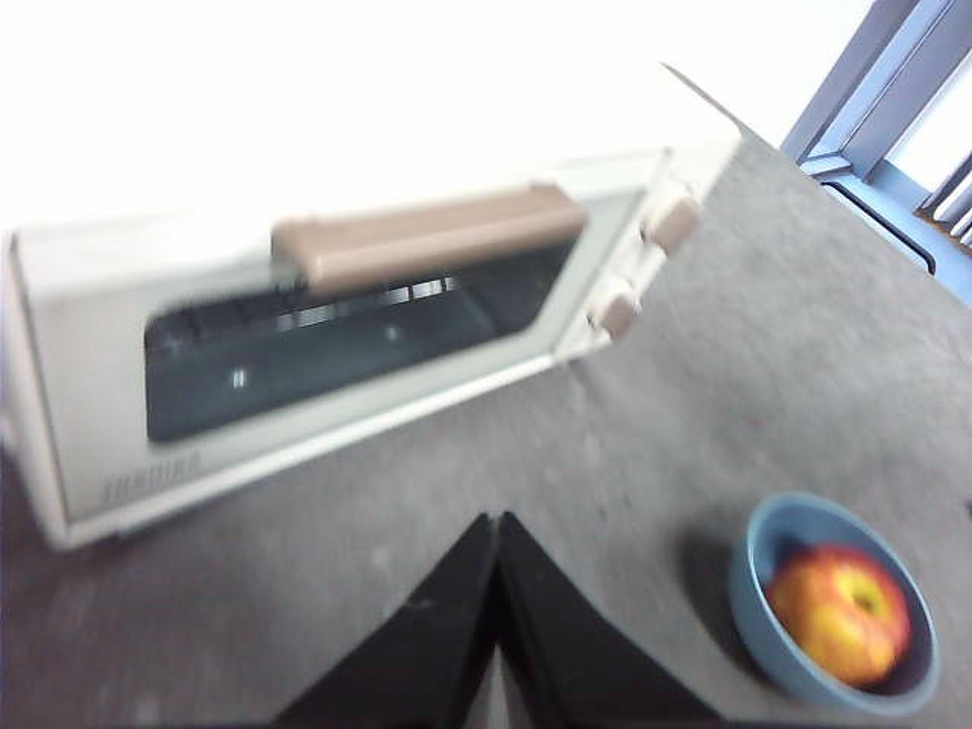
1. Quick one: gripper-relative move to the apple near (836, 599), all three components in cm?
right by 18.4 centimeters, down by 18.1 centimeters, forward by 20.5 centimeters
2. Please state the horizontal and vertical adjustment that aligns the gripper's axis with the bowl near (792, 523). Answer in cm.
right by 18.4 centimeters, down by 17.5 centimeters
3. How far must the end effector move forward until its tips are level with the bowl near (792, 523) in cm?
27.0 centimeters
